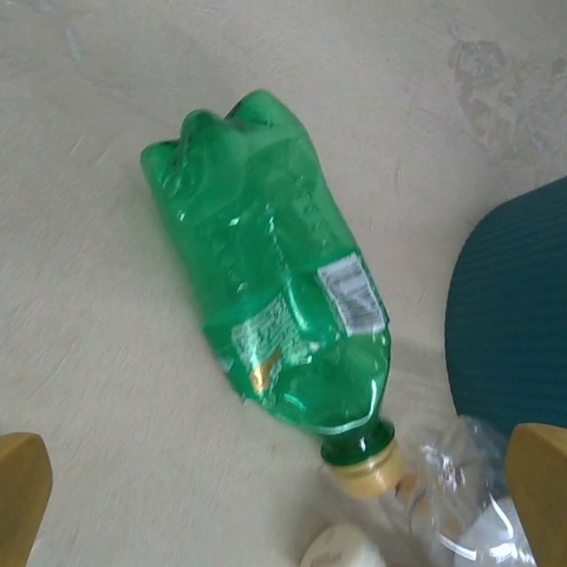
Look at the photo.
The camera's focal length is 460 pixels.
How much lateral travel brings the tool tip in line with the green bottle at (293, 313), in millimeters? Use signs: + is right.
7
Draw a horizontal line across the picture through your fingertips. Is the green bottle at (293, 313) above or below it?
above
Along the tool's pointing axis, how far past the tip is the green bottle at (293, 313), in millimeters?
77
